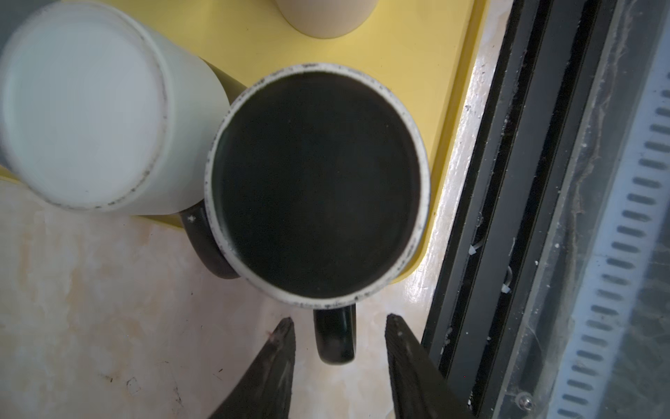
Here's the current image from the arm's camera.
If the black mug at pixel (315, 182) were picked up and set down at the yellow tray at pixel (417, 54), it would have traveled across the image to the right.
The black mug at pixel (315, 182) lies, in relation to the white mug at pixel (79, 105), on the right side of it in the image.
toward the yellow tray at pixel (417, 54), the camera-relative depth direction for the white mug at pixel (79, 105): farther
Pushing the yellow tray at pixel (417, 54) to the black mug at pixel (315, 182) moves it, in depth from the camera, closer
